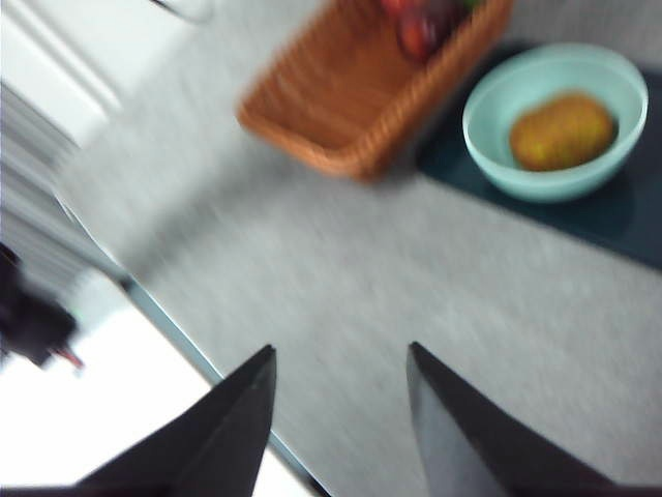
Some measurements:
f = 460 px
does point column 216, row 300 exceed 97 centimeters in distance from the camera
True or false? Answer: false
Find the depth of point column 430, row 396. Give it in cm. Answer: 9.6
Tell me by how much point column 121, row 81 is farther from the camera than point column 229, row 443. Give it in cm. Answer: 116.5
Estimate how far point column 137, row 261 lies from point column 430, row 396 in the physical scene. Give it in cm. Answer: 49.6
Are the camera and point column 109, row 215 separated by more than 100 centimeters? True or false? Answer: false
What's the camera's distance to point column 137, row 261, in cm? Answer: 52.7
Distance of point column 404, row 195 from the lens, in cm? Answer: 42.4
